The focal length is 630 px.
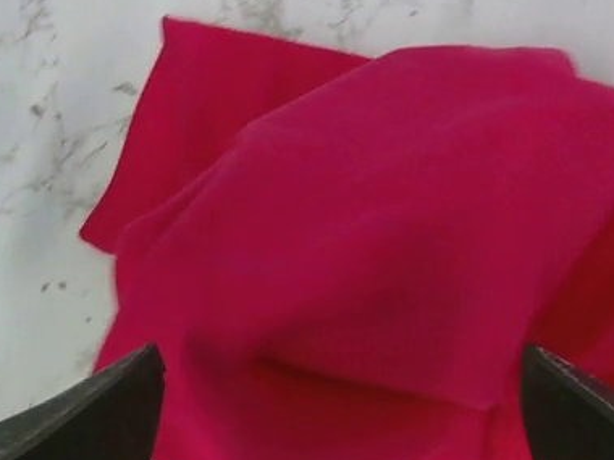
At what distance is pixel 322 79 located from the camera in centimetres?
35.4

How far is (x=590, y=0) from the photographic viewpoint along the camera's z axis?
32.5cm

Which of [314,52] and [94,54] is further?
[94,54]

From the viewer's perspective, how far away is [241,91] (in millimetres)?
363

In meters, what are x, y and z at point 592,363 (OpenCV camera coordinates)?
(0.136, 0.064, 0.289)

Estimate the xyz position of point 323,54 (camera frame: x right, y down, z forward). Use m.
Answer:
(0.010, -0.097, 0.356)

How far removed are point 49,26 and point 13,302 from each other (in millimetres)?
173

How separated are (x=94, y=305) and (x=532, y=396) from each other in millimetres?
304

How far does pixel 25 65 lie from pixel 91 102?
0.05 metres

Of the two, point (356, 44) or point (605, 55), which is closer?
point (605, 55)

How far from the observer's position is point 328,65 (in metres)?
0.35

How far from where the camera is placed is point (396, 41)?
1.149 feet

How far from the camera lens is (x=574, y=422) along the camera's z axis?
109mm

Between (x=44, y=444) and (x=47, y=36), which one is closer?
(x=44, y=444)

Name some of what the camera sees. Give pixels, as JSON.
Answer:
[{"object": "red cloth", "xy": [399, 259]}]

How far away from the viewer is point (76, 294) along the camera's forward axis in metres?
0.39

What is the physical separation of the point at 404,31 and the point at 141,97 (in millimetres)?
157

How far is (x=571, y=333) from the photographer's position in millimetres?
294
